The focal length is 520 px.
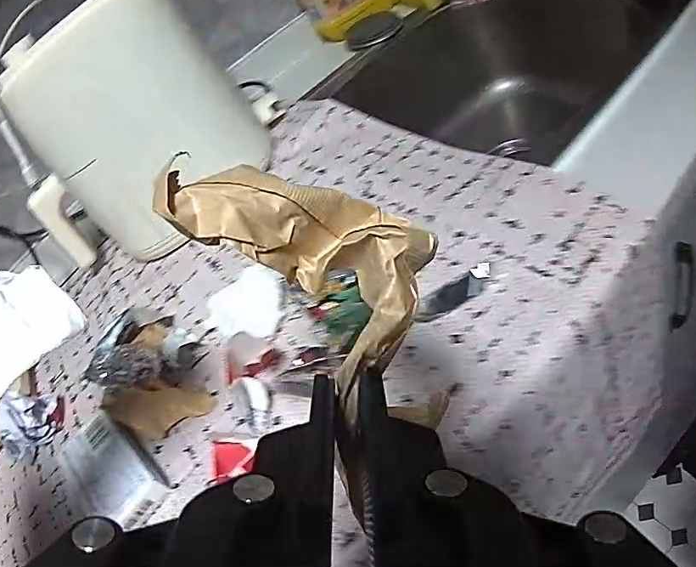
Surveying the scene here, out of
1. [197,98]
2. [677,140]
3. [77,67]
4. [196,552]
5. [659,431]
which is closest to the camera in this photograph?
[196,552]

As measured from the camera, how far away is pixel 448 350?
31.0 cm

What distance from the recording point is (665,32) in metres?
0.39

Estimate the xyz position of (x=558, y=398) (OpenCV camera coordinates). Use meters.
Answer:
(0.127, 0.071, 0.295)

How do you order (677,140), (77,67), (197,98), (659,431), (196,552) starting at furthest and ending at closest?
(659,431) → (197,98) → (77,67) → (677,140) → (196,552)

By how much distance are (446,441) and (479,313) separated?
3.31 inches

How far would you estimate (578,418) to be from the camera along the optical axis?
331mm

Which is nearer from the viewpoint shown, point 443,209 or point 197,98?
point 443,209

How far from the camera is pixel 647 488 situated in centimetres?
94.0

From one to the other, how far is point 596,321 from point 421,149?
0.764 ft

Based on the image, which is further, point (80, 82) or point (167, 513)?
point (80, 82)

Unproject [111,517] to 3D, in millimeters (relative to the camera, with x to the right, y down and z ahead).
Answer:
(-161, 163, 308)

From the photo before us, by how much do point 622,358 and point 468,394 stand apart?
0.14 meters

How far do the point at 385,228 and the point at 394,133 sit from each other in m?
0.36

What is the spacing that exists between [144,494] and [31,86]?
0.34m

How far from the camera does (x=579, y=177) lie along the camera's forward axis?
33.8 cm

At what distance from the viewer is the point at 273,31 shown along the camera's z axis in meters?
0.69

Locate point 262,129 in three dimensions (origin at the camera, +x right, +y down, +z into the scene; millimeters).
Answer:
(-89, -160, 525)

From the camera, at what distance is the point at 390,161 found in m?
0.45

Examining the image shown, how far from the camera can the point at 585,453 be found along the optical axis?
14.75 inches

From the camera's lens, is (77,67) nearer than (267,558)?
No

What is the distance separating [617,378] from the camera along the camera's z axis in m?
0.35

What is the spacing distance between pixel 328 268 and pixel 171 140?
0.36 meters
